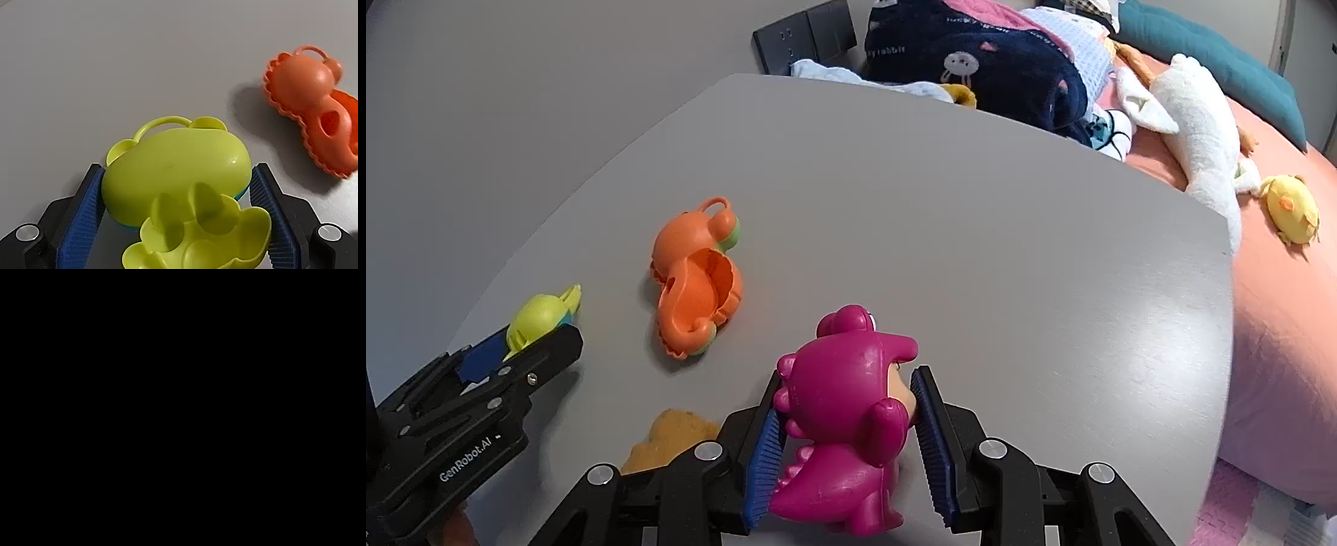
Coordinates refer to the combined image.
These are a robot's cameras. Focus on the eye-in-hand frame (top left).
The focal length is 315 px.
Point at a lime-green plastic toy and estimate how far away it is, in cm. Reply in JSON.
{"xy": [179, 185], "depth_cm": 9.7}
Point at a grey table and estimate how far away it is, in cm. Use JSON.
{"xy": [127, 31], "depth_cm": 21.3}
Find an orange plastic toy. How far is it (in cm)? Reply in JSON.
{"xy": [316, 111], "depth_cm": 15.2}
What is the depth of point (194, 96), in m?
0.180
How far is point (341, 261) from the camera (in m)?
0.063
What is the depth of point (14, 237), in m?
0.070
